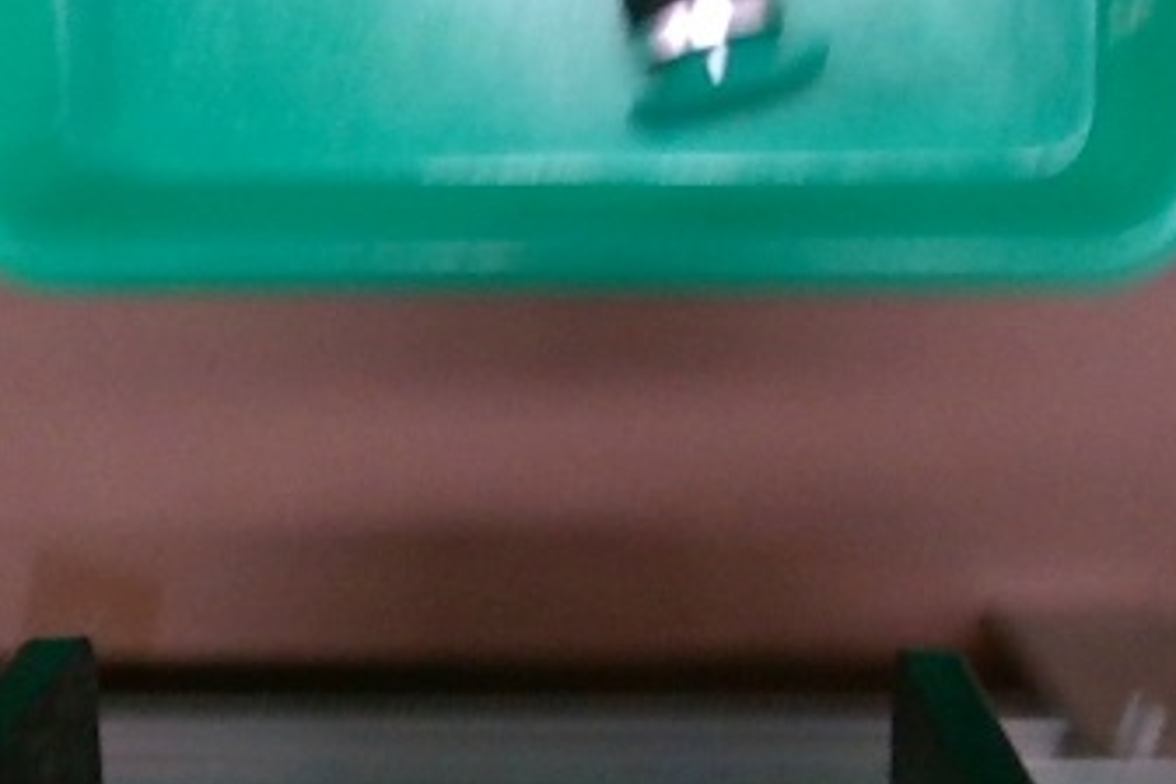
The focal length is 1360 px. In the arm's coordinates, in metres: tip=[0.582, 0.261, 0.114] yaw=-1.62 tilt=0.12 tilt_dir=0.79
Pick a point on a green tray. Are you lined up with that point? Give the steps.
Green tray: pixel (264, 8)
Spot straight below the gripper: (589, 458)
Gap right in the image ≈ -0.066 m
Gap up in the image ≈ 0.094 m
Image right, in the arm's axes = (cos(yaw), sin(yaw)) = (cos(-1.62), sin(-1.62)) = (-0.049, -0.999)
Image up, in the arm's axes = (-sin(yaw), cos(yaw)) = (0.999, -0.049)
Move = gap right × image right + gap up × image up = -0.066 × (-0.049, -0.999) + 0.094 × (0.999, -0.049) = (0.097, 0.061) m
Goal = tip + move = (0.582, 0.261) + (0.097, 0.061) = (0.679, 0.322) m
Distance to move = √(0.097² + 0.061²) = 0.115 m
Lined up (within 0.02 m)? 0.115 ≥ 0.02, so no
